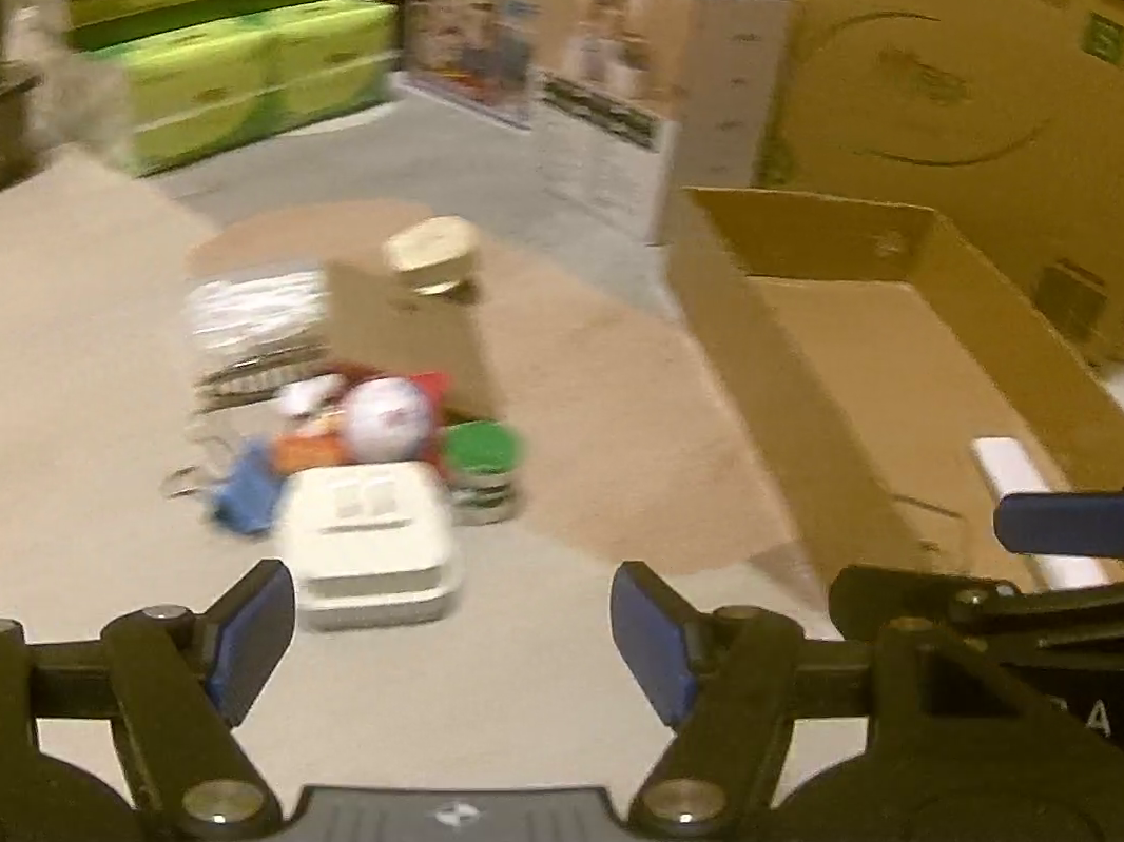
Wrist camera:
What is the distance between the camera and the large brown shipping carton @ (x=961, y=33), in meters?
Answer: 0.408 m
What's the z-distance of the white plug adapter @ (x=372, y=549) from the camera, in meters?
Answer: 0.277 m
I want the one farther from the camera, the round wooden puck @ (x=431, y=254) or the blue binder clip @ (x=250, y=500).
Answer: The round wooden puck
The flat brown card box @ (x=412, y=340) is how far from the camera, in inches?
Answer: 14.9 in
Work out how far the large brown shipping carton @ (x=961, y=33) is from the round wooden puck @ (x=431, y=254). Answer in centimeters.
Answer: 38.7 cm
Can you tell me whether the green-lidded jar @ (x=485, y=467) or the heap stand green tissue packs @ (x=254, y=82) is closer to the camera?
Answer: The green-lidded jar
